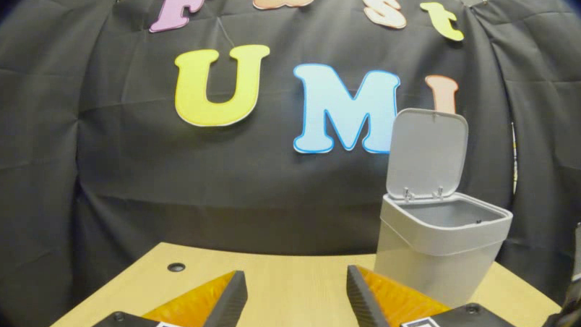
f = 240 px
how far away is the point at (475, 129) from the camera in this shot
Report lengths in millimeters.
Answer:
around 702 millimeters
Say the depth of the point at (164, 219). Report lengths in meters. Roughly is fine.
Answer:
around 0.69 meters
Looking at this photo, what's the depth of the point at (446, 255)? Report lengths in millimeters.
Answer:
around 254 millimeters
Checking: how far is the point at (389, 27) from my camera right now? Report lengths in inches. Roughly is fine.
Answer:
around 25 inches
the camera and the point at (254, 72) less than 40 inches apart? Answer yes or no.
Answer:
yes
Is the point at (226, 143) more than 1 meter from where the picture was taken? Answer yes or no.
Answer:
no
